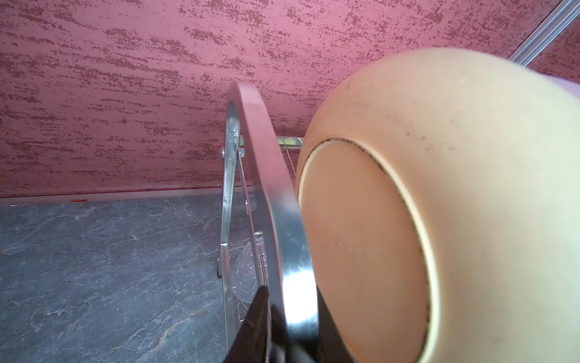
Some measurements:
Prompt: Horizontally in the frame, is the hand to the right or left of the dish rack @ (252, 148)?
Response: Right.

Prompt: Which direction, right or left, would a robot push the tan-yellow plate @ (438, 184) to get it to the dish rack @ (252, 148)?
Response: Left.

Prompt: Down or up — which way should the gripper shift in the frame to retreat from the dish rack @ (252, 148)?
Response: Down.

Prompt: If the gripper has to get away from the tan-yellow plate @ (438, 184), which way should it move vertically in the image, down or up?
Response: Down.

